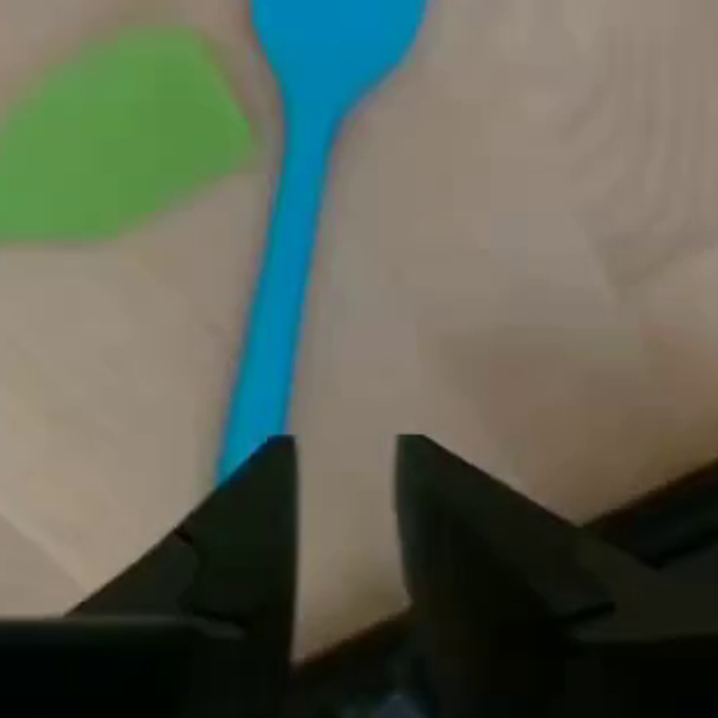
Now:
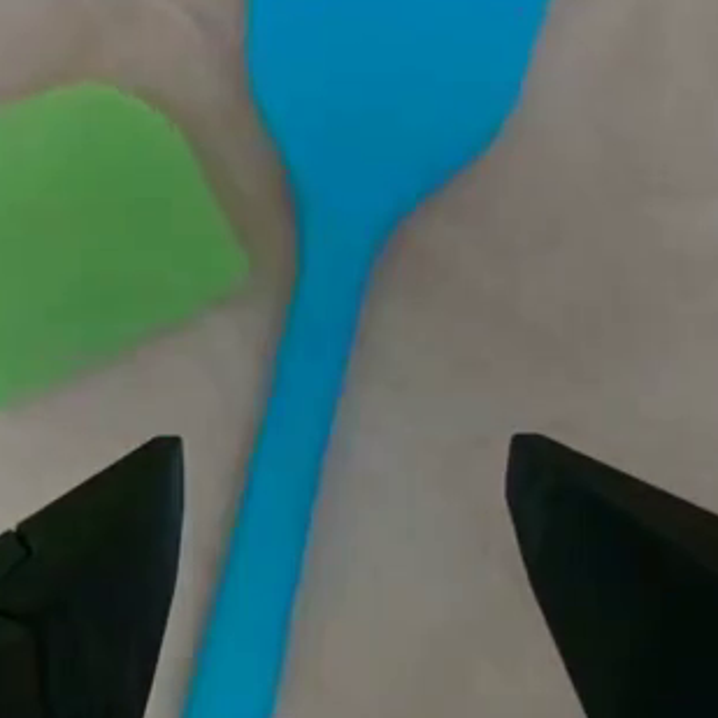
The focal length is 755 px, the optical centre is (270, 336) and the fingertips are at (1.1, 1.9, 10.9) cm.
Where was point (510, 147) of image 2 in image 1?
[419, 58]
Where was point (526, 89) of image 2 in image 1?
[425, 22]
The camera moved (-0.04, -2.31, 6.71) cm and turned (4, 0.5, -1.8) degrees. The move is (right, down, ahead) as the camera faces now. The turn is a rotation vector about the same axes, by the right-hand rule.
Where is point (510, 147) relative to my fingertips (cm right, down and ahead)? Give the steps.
Same point in image 1: (419, 58)
Lens distortion: small
Corrected for the turn = (419, 58) rotated by (-4, -0.5, 1.8) degrees = (417, 121)
Parallax in x = 417 - 510 = -93 px
Pixels from centre = 417 - 270 = 147 px
Depth = (focal length * move right - pixels from centre * move ahead) / parallax = (755 * (-0.04) - 147 * 6.71) / (-93) = (-30.2 - 986.37) / (-93) = -1016.57 / (-93) = 10.9 cm
Right of the camera = (x - centre x) * depth / focal length = (510 - 270) * 10.9 / 755 = 3.5 cm
Down from the camera = (y - centre y) * depth / focal length = (147 - 336) * 10.9 / 755 = -2.7 cm
From the fingertips = (right, down, depth) - fingertips = (3.5, -2.7, 10.9) - (1.1, 1.9, 10.9) = (2.4, -4.6, 0.0) cm
Between the fingers? no
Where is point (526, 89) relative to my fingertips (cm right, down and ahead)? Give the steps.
Same point in image 1: (425, 22)
Lens distortion: small
Corrected for the turn = (425, 22) rotated by (-4, -0.5, 1.8) degrees = (423, 87)
Parallax in x = 423 - 526 = -103 px
Pixels from centre = 423 - 270 = 153 px
Depth = (focal length * move right - pixels from centre * move ahead) / parallax = (755 * (-0.04) - 153 * 6.71) / (-103) = (-30.2 - 1026.63) / (-103) = -1056.83 / (-103) = 10.3 cm
Right of the camera = (x - centre x) * depth / focal length = (526 - 270) * 10.3 / 755 = 3.5 cm
Down from the camera = (y - centre y) * depth / focal length = (89 - 336) * 10.3 / 755 = -3.4 cm
From the fingertips = (right, down, depth) - fingertips = (3.5, -3.4, 10.3) - (1.1, 1.9, 10.9) = (2.4, -5.3, -0.6) cm
Between the fingers? no
